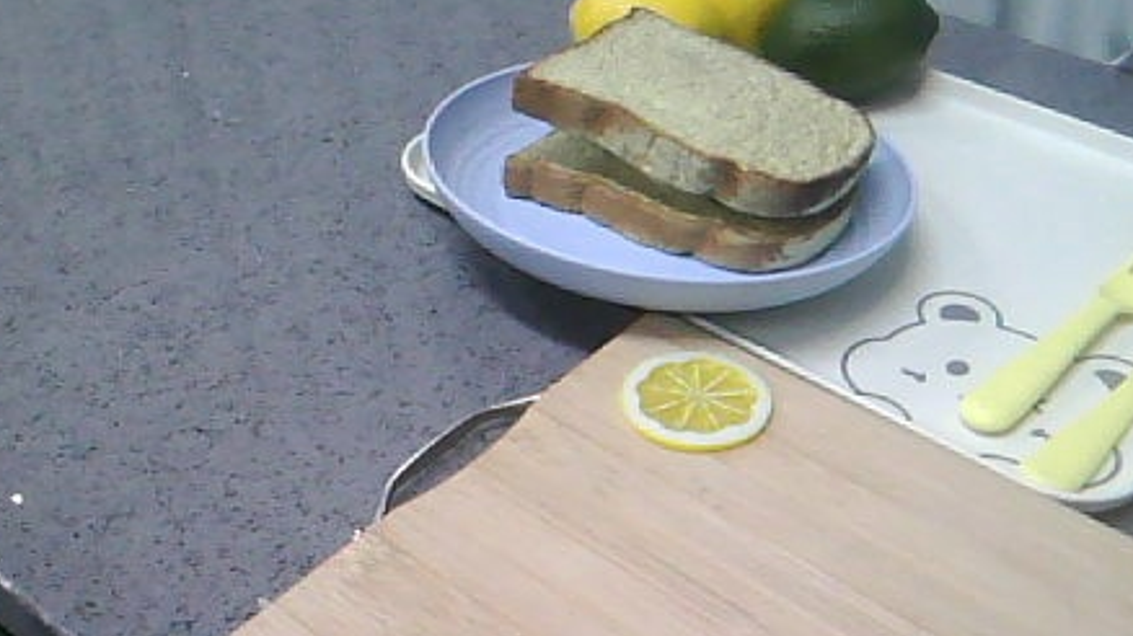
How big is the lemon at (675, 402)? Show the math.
Actual span ≈ 5.8 cm
Opposite edges: (622, 402), (772, 402)
Span in the image = 772 - 622 = 150 px
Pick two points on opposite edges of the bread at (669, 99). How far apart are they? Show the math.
Actual span ≈ 14.1 cm
Opposite edges: (567, 48), (849, 189)
Span in the image = sqrt((849 - 567)^2 + (189 - 48)^2) = 315 px
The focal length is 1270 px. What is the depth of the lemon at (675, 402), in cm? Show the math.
Depth = focal length * actual span / span in the image = 1270 * 5.8 / 150 = 49.1 cm
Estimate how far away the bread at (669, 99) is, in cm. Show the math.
Depth = focal length * actual span / span in the image = 1270 * 14.1 / 315 = 56.8 cm
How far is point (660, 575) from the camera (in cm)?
43.6
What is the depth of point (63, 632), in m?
0.44
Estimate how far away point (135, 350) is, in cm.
55.0
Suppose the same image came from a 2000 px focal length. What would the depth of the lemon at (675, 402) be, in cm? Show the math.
Depth = focal length * actual span / span in the image = 2000 * 5.8 / 150 = 77.3 cm
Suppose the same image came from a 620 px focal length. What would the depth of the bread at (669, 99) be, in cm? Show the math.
Depth = focal length * actual span / span in the image = 620 * 14.1 / 315 = 27.8 cm
